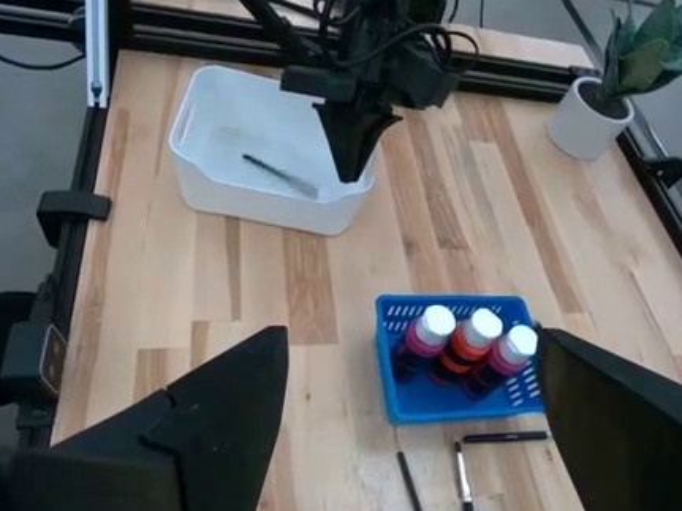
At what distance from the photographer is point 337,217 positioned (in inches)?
20.90

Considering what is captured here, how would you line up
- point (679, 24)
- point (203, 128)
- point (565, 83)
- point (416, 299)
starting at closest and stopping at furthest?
point (416, 299) → point (203, 128) → point (679, 24) → point (565, 83)

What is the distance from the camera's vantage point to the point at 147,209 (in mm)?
531

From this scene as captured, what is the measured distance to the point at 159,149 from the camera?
0.579 m

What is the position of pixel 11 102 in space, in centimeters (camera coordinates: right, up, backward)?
(-105.7, 49.4, -170.1)

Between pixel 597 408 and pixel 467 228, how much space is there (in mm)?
547

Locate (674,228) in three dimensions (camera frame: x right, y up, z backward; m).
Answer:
(0.464, 0.037, -0.689)

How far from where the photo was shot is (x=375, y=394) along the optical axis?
0.471 metres

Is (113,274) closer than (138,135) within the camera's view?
Yes

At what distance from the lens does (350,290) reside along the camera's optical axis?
1.737 feet

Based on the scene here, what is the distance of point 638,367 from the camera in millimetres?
83

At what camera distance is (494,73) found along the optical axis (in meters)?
0.804

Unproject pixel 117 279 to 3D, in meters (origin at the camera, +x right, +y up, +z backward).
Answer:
(-0.204, -0.022, -0.481)

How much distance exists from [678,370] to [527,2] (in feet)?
10.042

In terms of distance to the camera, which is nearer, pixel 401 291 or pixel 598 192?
pixel 401 291

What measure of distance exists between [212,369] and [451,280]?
0.502m

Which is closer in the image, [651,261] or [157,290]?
[157,290]

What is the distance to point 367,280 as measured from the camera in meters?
0.540

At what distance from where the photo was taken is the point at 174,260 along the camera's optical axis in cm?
50.5

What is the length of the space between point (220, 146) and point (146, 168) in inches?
3.22

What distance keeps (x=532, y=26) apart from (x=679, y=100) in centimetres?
91.3

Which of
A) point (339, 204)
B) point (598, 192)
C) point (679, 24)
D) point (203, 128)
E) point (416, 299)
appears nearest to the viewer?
point (416, 299)

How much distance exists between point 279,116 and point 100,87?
0.682 ft
